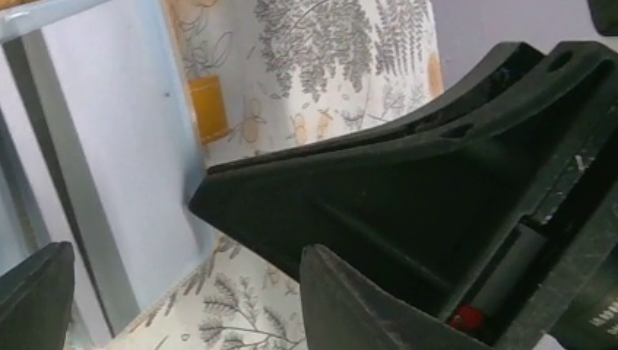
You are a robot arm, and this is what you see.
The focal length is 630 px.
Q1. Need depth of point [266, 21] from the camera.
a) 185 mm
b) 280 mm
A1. b

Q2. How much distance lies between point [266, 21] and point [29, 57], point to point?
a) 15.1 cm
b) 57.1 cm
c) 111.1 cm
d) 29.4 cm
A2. a

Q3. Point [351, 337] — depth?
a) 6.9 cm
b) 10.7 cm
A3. b

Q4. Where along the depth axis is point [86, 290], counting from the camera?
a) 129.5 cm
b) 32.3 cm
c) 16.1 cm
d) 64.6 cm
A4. c

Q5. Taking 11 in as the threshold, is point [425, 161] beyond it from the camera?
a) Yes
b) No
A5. b

